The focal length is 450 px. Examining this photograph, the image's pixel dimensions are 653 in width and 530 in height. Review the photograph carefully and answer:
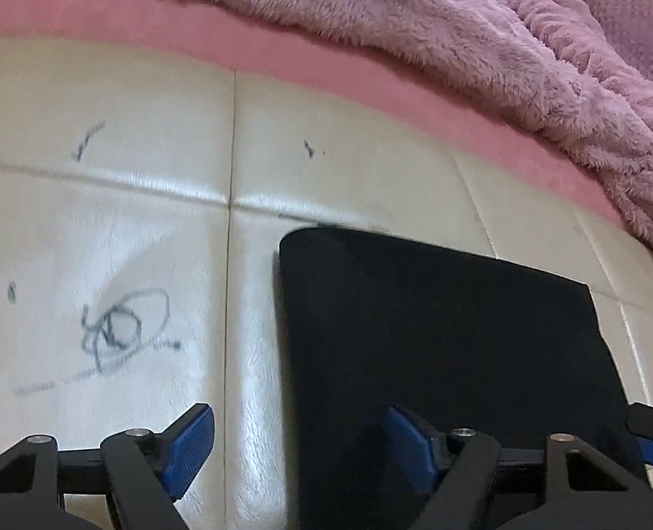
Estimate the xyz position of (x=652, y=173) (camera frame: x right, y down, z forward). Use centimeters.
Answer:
(48.7, -14.9, 52.8)

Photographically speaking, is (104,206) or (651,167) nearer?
(104,206)

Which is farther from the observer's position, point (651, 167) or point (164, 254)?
point (651, 167)

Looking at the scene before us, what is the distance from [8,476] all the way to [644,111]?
842 mm

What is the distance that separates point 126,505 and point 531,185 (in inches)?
19.02

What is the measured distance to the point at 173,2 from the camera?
12.75 inches

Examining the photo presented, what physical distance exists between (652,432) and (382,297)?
0.181 m

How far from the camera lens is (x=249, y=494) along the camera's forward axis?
15.9 cm

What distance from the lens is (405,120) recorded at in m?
0.398

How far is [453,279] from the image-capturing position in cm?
23.2

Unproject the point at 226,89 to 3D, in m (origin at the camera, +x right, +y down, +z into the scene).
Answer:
(-0.072, -0.132, 0.308)

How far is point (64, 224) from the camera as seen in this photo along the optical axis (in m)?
0.190

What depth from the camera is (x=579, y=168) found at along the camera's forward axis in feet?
1.807

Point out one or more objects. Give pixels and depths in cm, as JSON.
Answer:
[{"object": "cream padded leather bench", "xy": [57, 241], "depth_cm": 18.3}, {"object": "folded pants", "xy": [443, 338], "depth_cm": 21.1}]

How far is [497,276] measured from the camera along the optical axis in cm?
24.6

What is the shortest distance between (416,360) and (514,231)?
0.718 ft

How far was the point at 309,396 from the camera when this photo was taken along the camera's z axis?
0.181 metres

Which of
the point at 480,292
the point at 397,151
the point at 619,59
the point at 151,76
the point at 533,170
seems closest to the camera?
the point at 480,292
